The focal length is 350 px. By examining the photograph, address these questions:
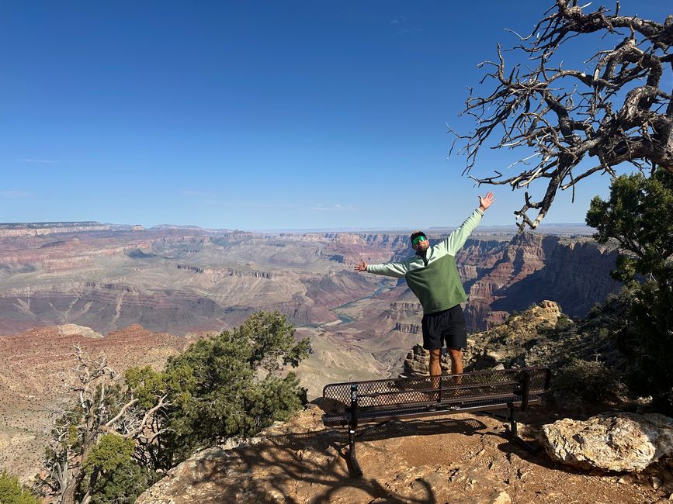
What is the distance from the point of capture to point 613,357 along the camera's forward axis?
41.9 ft

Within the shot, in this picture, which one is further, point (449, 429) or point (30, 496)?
point (30, 496)

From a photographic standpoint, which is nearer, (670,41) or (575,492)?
(575,492)

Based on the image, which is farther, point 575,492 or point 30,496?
point 30,496

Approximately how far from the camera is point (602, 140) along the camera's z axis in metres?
5.27

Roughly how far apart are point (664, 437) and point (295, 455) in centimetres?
547

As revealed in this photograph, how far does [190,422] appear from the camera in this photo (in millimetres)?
17203

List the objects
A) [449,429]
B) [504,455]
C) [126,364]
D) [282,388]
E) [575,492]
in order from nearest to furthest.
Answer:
1. [575,492]
2. [504,455]
3. [449,429]
4. [282,388]
5. [126,364]

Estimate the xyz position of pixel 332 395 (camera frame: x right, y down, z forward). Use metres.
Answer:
(-0.07, 2.46, 5.98)

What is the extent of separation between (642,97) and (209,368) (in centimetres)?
2172

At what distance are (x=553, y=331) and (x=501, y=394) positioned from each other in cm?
2205

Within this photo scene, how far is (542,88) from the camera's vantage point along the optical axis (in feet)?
18.1

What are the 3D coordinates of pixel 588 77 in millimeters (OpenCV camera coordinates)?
(4224, -2940, 5875)

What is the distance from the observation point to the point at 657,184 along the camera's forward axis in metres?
15.0

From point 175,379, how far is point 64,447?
510cm

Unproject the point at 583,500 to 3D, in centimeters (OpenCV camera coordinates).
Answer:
(287, 290, 407)

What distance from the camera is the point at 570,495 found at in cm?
418

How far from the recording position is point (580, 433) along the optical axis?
4.71 metres

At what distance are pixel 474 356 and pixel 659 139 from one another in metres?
18.6

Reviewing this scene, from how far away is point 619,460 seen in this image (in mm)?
4344

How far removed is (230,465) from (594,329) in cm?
2015

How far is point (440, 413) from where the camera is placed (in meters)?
5.42

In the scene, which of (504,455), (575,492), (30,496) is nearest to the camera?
(575,492)
